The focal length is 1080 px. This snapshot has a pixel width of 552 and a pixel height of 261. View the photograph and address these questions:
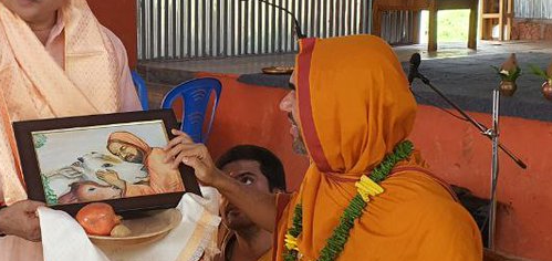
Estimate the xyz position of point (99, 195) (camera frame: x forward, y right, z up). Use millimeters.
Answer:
(2318, -384, -141)

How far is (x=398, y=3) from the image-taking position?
38.7 feet

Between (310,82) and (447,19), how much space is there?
15833 millimetres

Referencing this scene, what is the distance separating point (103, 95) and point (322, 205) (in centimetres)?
59

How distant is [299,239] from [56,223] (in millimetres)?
570

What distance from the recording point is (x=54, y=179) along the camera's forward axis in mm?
2293

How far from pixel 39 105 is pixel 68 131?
123 mm

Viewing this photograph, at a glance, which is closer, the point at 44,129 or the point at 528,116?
the point at 44,129

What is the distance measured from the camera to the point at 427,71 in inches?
336

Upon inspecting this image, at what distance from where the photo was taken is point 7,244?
2.44 meters

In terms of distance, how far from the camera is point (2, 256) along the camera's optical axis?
2437mm

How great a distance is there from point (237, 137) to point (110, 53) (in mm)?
5271

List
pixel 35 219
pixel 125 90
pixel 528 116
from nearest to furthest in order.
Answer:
pixel 35 219 → pixel 125 90 → pixel 528 116

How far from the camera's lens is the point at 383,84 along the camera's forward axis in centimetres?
227

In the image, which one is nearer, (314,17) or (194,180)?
(194,180)

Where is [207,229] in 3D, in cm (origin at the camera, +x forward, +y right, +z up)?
(239, -15, -22)

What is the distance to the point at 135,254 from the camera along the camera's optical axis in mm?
2383

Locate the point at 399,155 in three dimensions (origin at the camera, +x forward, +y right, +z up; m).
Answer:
(2.37, 0.26, -0.05)

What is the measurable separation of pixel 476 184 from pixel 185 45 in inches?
173

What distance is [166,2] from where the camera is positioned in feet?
32.1

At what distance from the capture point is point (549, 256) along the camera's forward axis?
236 inches

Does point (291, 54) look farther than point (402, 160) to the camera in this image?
Yes

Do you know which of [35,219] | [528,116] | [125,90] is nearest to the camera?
[35,219]
